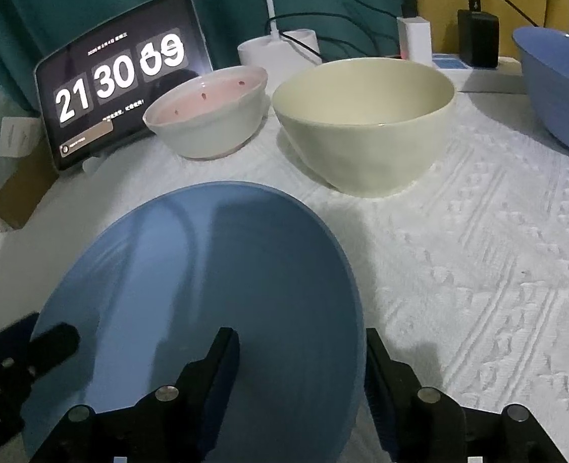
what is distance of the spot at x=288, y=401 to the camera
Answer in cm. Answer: 10.3 centimetres
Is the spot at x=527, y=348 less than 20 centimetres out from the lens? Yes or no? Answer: yes
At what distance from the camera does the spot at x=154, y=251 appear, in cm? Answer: 17.5 centimetres
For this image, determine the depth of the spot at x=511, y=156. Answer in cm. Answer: 19.5 centimetres
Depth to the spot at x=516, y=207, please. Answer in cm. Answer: 16.2 centimetres
